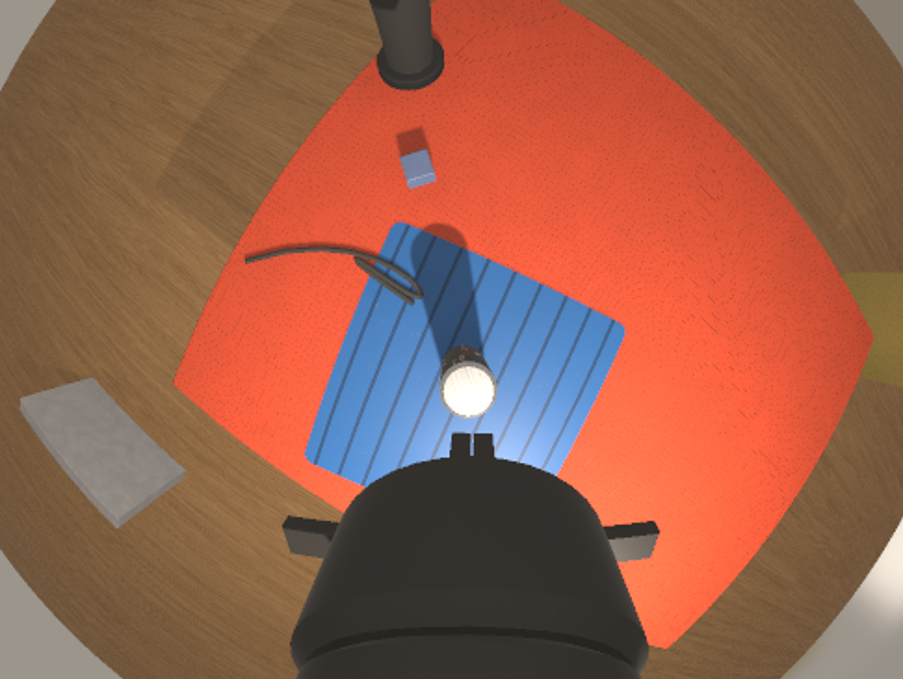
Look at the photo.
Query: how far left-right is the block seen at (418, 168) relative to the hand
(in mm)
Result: Roughly 64mm to the left.
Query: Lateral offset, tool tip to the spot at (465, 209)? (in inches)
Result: About 0.4in to the left.
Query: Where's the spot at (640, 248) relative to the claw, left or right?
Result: It's right for the spot at (640, 248).
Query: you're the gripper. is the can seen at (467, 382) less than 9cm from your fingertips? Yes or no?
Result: No
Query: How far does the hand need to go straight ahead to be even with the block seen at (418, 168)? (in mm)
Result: About 317mm along the axis.
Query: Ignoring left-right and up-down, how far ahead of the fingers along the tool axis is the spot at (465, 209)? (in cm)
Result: Close to 34.8cm.
